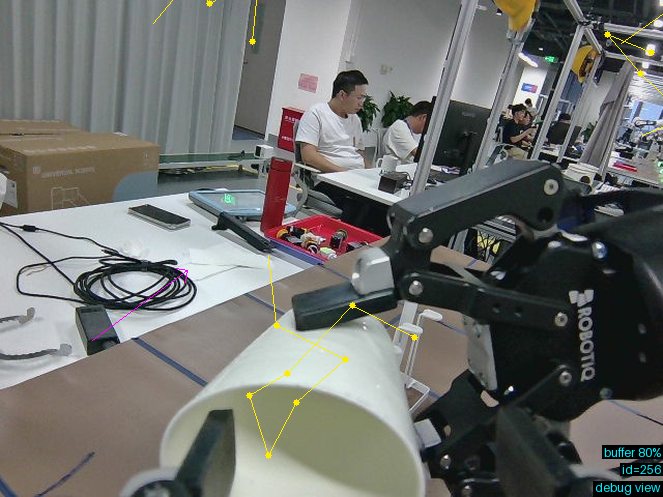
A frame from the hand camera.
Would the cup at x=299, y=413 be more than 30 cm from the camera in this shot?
no
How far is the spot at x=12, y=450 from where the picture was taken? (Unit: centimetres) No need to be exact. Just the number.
49
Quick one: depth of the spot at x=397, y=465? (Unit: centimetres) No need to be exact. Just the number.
16
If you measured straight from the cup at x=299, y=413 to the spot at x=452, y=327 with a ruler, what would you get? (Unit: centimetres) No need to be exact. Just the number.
81
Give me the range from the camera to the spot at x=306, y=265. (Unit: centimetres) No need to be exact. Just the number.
125
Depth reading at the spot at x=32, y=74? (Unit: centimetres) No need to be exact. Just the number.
313
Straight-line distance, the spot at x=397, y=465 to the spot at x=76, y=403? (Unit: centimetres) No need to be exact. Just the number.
52
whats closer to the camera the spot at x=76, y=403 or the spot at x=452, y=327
spot at x=76, y=403
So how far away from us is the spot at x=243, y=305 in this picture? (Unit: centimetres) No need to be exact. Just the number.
85
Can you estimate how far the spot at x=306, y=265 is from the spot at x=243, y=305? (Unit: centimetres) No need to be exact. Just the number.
41
